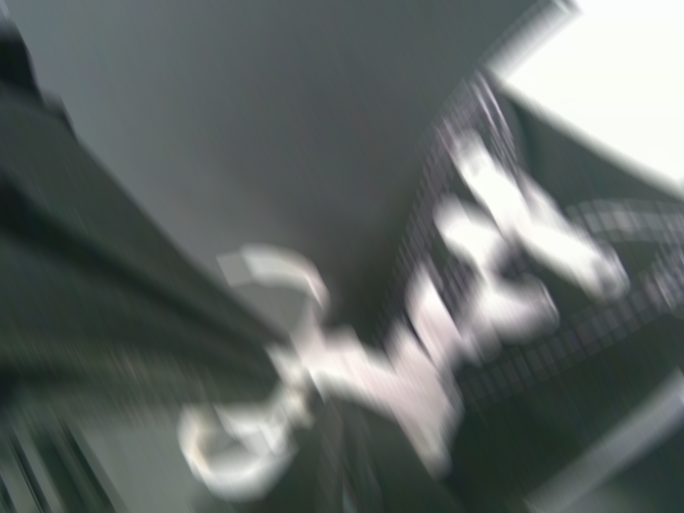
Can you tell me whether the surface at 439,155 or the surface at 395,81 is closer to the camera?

surface at 439,155

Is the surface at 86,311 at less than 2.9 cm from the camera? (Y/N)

N

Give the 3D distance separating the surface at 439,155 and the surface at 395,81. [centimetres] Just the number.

6.7

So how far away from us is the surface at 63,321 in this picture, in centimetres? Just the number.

6.8

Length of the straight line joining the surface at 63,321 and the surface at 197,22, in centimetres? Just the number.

23.5

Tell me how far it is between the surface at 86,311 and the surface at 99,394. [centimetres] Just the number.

3.4

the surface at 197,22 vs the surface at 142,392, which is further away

surface at 197,22

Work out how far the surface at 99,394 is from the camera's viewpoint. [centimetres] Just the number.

9.5

